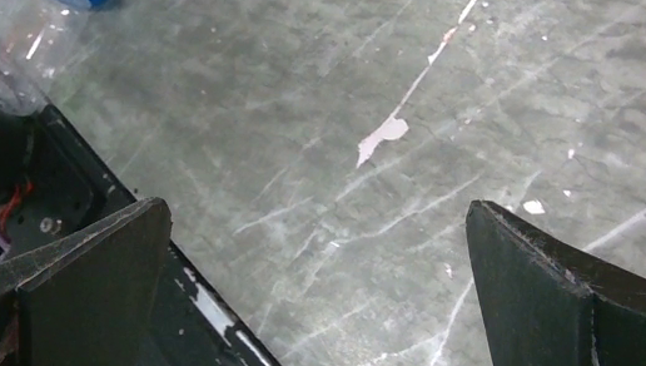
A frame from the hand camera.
- What is the distance between the camera and the surface at (225, 221)? Spell it out.
- thirty-two centimetres
- Assess if the surface at (354, 232) is at a larger distance from the camera than the surface at (83, 95). (yes/no)
- no
- Which has the lower depth value, the surface at (303, 356) or the surface at (246, 127)?
- the surface at (303, 356)
